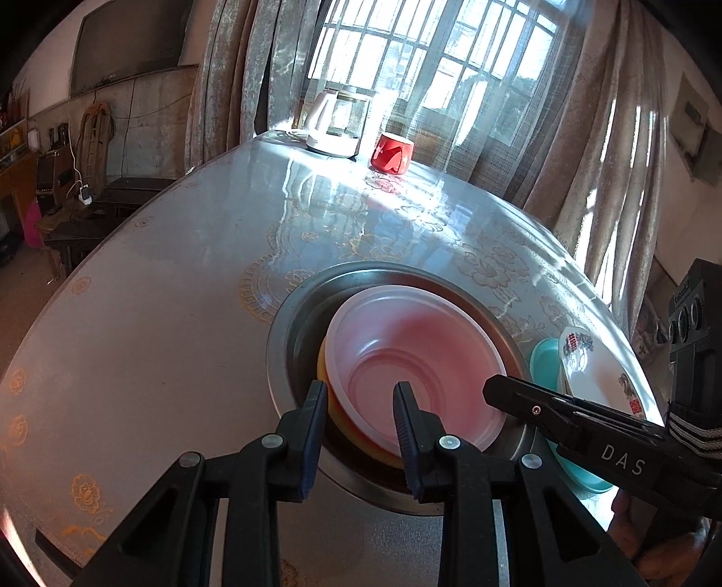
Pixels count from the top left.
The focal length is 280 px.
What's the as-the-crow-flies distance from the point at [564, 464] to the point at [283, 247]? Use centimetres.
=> About 34.8 centimetres
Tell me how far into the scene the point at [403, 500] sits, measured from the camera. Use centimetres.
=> About 9.7 centimetres
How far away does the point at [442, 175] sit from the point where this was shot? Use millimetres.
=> About 749 millimetres
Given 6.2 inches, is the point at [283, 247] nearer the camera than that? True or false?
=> False
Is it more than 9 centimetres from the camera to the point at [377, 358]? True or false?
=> True
